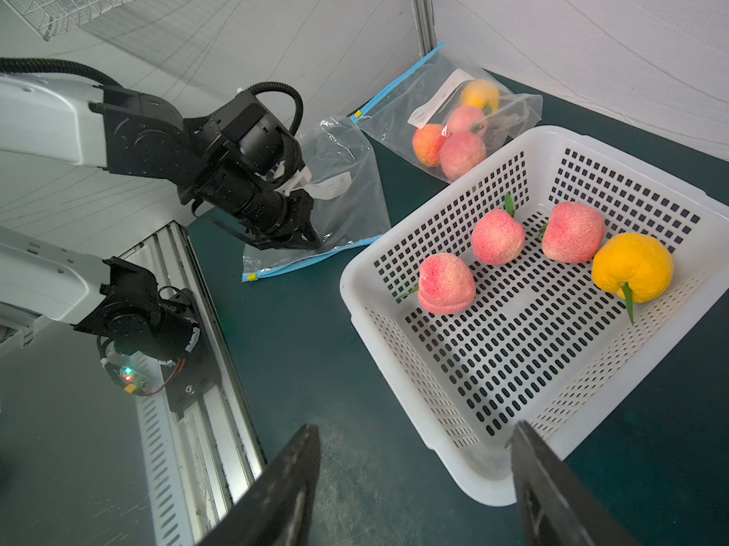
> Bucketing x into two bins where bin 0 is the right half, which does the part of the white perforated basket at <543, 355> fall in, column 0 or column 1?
column 0
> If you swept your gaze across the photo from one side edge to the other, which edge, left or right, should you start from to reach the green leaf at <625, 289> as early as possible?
right
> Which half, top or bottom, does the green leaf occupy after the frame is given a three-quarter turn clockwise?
top
